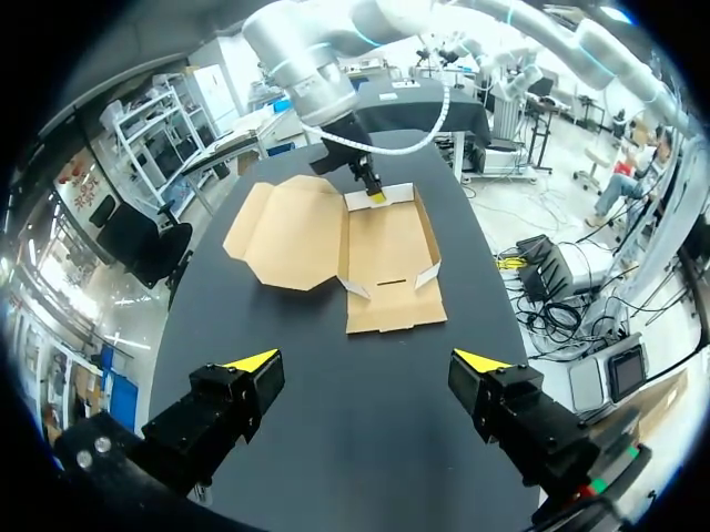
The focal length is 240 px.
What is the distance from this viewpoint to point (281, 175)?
0.656 meters

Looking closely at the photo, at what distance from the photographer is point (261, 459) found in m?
0.226

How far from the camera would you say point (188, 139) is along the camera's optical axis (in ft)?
6.988

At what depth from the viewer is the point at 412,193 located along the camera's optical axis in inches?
17.76

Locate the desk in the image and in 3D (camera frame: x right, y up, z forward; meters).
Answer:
(333, 453), at (-0.041, -0.225, 0.228)

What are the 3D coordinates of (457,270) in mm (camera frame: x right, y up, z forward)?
(145, 5, 351)

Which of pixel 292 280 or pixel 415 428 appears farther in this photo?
pixel 292 280

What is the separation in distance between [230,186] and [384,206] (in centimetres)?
283.9

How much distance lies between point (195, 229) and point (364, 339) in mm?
2574

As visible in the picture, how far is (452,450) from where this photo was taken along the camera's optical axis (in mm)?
207

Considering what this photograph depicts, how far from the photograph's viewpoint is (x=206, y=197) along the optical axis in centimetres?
249.6

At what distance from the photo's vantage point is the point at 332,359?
0.305 meters

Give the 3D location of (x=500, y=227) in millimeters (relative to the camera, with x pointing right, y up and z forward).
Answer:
(882, 305, 1326)

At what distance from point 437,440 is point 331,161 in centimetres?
43.1

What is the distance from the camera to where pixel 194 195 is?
2.442m

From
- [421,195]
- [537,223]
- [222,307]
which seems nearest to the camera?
[222,307]

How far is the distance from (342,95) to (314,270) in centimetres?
26.7

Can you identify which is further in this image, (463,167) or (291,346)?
(463,167)
